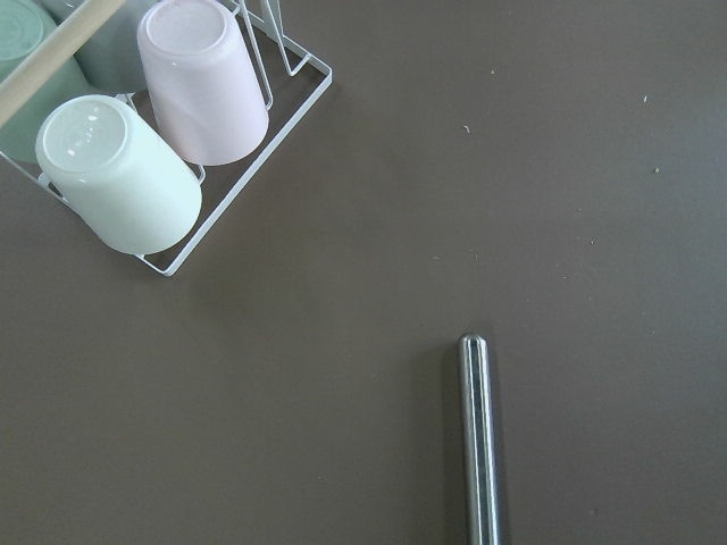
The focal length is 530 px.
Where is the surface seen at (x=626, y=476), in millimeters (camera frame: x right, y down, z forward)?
(211, 162, 424)

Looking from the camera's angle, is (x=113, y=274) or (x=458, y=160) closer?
(x=113, y=274)

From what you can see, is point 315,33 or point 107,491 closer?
point 107,491

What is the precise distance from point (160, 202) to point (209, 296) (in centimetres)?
12.9

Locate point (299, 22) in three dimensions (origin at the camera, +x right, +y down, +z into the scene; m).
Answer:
(-0.060, -0.233, 0.486)

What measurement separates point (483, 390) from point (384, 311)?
0.327ft

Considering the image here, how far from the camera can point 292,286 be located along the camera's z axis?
436 millimetres

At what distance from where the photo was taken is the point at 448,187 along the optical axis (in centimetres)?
46.3

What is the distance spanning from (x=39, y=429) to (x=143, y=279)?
136 mm

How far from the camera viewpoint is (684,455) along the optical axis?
1.411 ft

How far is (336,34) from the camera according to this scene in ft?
1.595

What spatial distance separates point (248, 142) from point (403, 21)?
0.758 feet

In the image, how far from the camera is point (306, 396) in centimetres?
41.9

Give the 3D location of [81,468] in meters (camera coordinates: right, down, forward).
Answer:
(-0.213, 0.146, 0.397)

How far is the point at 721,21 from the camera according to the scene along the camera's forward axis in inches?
20.39

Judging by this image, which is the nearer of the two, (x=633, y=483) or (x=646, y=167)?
(x=633, y=483)

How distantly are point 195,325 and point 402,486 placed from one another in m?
0.207

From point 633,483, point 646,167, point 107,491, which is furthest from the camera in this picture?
point 646,167

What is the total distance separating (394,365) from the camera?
16.90 inches

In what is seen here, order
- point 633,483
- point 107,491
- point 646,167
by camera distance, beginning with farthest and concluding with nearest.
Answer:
point 646,167 → point 633,483 → point 107,491

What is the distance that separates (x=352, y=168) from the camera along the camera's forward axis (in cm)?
46.1

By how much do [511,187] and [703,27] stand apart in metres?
0.266

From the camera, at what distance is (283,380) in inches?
16.56
